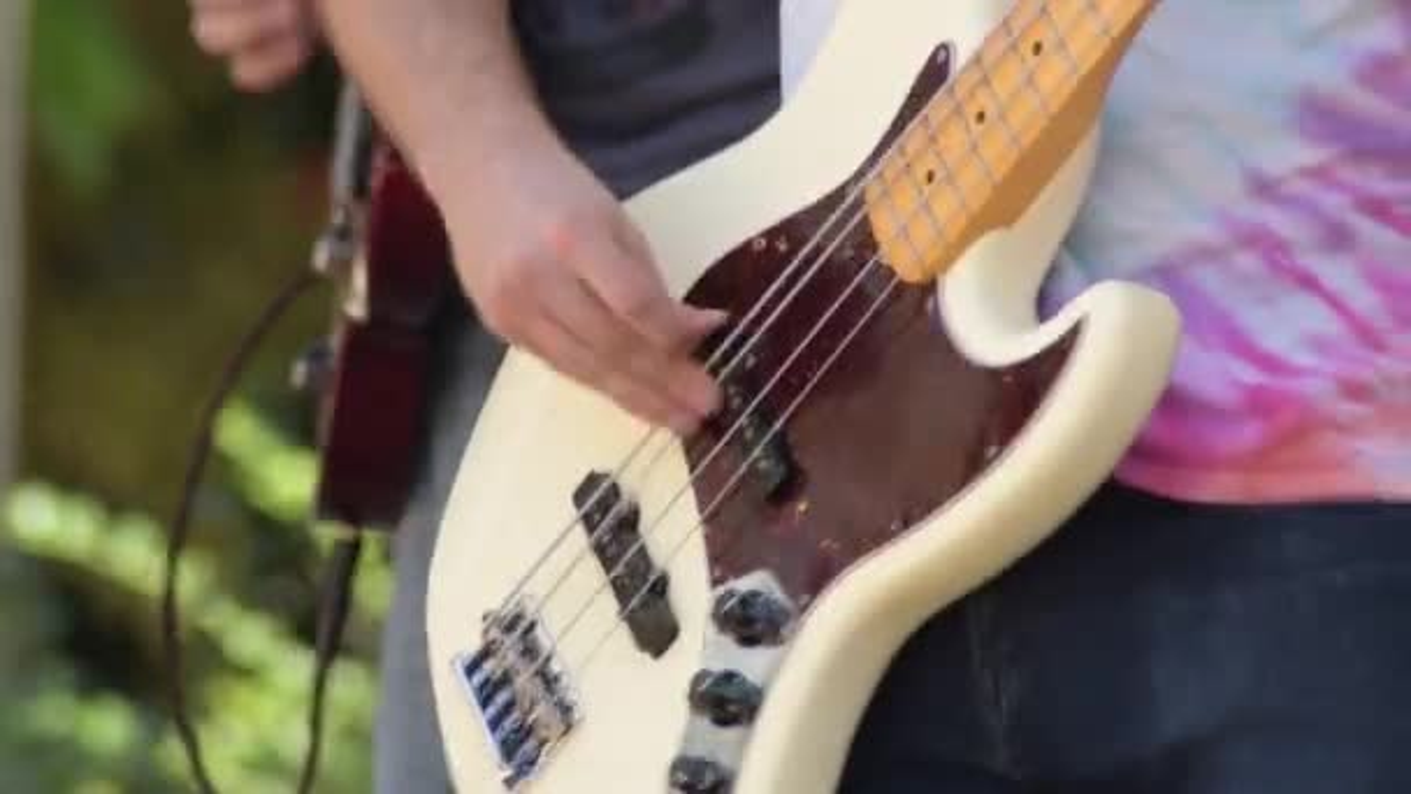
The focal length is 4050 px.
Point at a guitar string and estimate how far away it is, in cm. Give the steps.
Position in the image: (706, 511)
Edges: (521, 720), (892, 279)
Apparent span = sqrt((892 - 521)^2 + (720 - 279)^2) = 576 px
Physical span: about 27.7 cm
Distance from the camera = focal length * physical span / apparent span = 4050 * 27.7 / 576 = 194.8 cm
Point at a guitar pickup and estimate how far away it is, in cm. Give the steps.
Position in the image: (627, 562)
Edges: (590, 474), (664, 651)
Apparent span = sqrt((664 - 590)^2 + (651 - 474)^2) = 192 px
Physical span: about 9.1 cm
Distance from the camera = focal length * physical span / apparent span = 4050 * 9.1 / 192 = 192.0 cm
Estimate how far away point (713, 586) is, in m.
1.868
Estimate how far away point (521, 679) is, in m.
1.973
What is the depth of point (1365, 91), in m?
1.719
